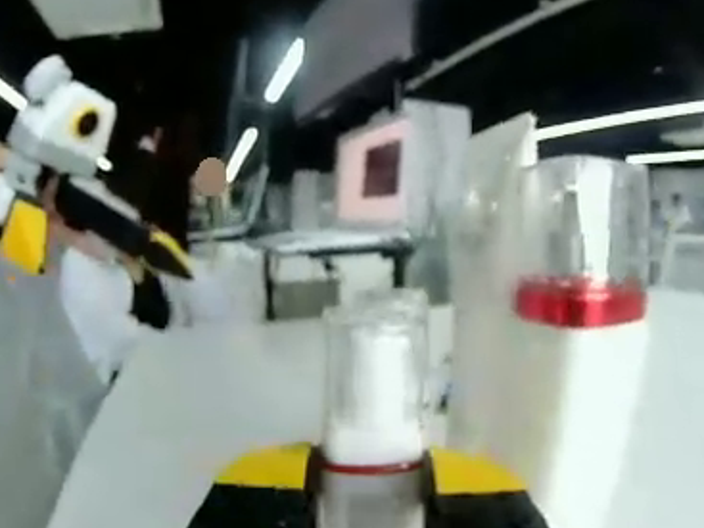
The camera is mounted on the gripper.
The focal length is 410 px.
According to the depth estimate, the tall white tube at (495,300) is 6 inches from the camera.
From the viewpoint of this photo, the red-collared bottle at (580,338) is 4 inches away.
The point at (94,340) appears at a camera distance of 27 inches.
